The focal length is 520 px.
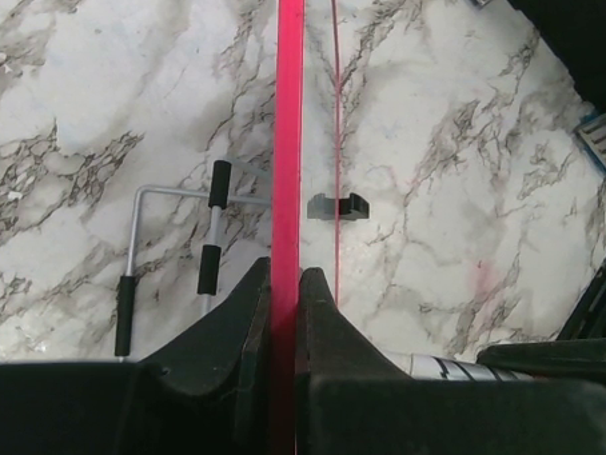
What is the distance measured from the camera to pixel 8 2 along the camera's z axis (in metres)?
0.351

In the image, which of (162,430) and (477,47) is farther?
(477,47)

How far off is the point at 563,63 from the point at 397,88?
210mm

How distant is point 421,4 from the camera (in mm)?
479

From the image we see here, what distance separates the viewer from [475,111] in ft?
1.592

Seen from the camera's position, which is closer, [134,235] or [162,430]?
[162,430]

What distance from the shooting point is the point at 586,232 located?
1.691 ft

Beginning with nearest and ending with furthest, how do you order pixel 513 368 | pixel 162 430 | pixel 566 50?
pixel 162 430
pixel 513 368
pixel 566 50

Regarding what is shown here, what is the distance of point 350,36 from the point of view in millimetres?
446

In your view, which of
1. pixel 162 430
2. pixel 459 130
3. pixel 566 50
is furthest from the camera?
pixel 566 50

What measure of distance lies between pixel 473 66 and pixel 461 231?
0.162 m

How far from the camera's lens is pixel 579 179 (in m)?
0.522

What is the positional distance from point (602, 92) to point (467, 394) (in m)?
0.578

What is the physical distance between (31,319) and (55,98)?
149 mm

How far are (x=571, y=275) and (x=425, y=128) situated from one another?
0.675 feet

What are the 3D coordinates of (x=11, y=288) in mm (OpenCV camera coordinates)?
(-184, 39, 330)

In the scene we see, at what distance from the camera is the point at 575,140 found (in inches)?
20.76

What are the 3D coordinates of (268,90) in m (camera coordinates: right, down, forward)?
(-0.027, -0.109, 0.412)

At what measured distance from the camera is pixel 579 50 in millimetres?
503

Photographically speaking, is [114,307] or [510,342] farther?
[510,342]

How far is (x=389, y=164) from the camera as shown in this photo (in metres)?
0.443

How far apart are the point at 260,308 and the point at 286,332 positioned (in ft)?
0.048

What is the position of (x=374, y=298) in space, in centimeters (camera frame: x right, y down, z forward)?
(5.7, 5.7, 42.1)
